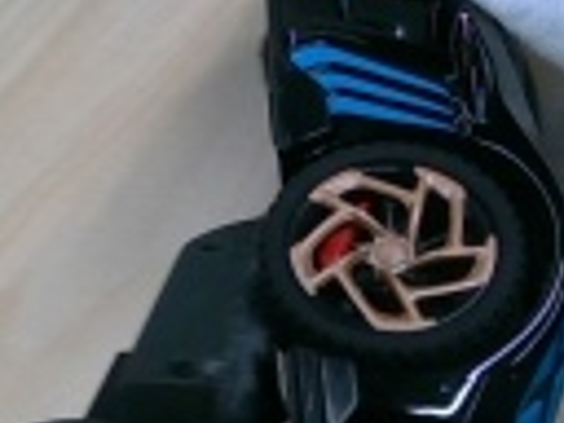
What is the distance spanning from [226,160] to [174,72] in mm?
29

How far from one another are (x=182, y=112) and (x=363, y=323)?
12.0cm

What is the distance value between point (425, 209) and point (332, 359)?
0.015 metres

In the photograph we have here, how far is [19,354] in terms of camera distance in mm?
158

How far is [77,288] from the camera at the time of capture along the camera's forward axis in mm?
165

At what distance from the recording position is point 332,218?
0.260 feet

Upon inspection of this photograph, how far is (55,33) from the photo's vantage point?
211 millimetres

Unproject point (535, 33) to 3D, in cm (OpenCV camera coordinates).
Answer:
(2.6, -1.8, 9.5)

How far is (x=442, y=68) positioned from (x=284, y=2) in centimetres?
1.7

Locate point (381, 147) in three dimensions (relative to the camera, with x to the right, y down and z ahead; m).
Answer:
(0.009, -0.005, 0.083)

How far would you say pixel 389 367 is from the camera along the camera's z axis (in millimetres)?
73

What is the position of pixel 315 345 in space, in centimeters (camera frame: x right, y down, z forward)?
(0.3, 1.1, 7.5)

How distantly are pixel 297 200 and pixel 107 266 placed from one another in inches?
3.61

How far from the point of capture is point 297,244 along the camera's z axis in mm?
79

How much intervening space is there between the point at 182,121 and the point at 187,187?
0.057ft

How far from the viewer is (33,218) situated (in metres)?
0.177

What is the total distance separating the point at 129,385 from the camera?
0.071 m

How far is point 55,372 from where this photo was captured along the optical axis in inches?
6.08
